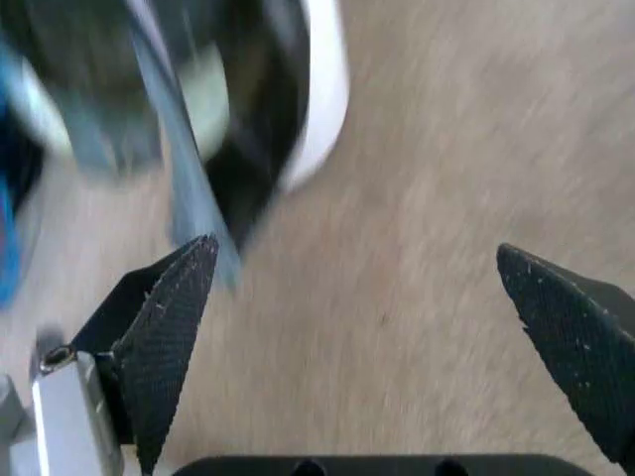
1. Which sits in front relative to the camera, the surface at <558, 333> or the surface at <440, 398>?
The surface at <558, 333>
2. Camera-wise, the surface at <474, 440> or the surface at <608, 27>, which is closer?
The surface at <474, 440>
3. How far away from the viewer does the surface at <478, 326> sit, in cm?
~31.3 cm
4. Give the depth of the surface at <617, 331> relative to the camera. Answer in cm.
~7.1 cm
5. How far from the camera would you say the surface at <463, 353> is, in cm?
~31.1 cm
